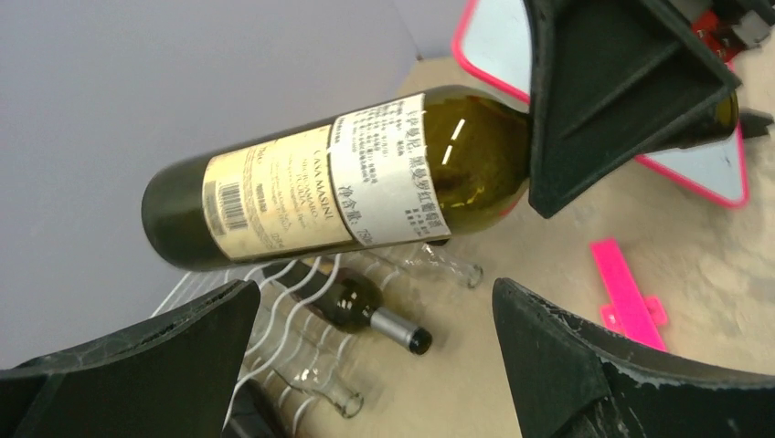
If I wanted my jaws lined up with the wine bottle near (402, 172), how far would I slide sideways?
1.2 centimetres right
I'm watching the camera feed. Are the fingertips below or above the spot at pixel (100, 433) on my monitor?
above
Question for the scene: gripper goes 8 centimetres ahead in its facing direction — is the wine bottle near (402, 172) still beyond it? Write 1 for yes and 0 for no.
0
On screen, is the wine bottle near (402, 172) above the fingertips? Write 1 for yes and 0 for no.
1
